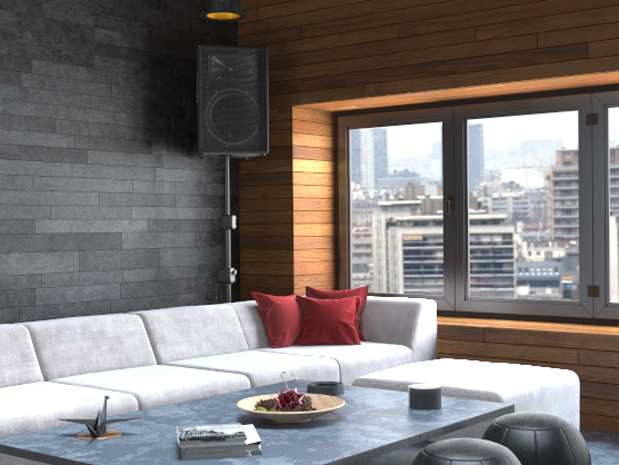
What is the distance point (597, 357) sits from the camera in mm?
5351

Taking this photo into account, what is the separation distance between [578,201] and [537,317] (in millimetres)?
762

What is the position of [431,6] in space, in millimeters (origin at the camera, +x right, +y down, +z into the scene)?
(748, -1383, 6005)

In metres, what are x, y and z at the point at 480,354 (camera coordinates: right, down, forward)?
(1.02, 0.72, 5.81)

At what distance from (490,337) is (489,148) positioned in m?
1.27

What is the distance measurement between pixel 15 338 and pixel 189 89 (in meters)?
2.62

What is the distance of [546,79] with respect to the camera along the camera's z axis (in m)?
5.54

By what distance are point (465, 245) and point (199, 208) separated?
1813 millimetres

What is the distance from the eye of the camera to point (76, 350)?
187 inches

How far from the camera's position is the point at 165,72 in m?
6.50

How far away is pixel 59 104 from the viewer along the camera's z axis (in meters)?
5.86

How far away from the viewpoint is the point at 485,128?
631cm

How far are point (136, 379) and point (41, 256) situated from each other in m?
1.55

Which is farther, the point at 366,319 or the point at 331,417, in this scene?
the point at 366,319

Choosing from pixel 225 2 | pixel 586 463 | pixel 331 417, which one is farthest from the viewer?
pixel 225 2

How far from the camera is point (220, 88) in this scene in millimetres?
6296

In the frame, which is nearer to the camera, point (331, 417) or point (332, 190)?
point (331, 417)

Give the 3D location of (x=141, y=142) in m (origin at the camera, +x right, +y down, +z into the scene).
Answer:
(-1.07, -0.57, 6.35)

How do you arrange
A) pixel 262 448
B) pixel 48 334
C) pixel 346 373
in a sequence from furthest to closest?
1. pixel 346 373
2. pixel 48 334
3. pixel 262 448

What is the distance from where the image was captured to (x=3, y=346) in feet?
14.7

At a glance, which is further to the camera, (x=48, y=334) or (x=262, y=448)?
(x=48, y=334)

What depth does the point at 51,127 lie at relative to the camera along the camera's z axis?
5820 mm

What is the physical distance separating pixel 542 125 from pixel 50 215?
3017 millimetres
